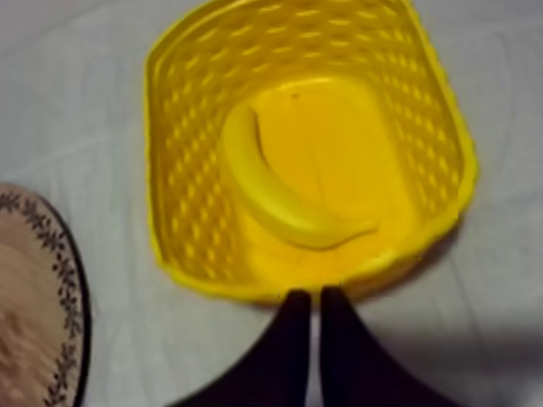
depth to pixel [294, 62] - 38.6 centimetres
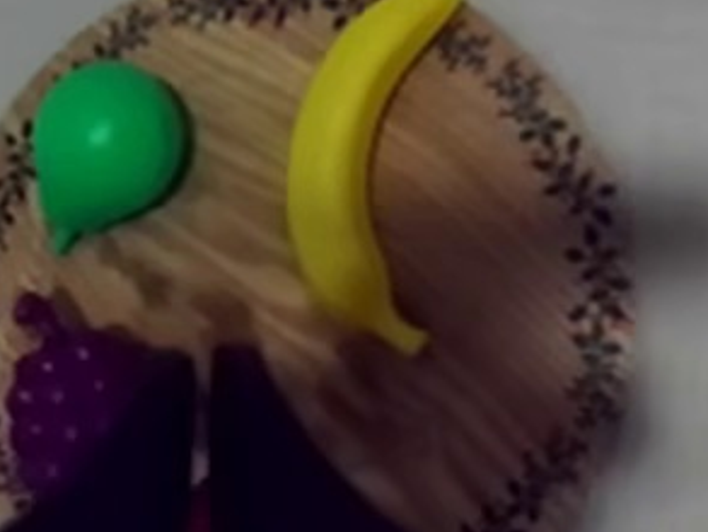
depth to pixel [238, 284] - 38.9 centimetres
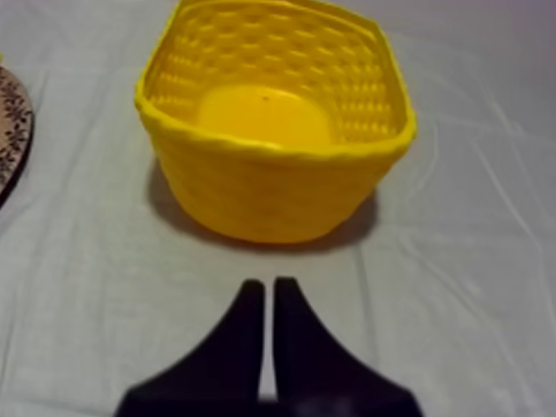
depth to pixel [124, 335] - 26.0 centimetres
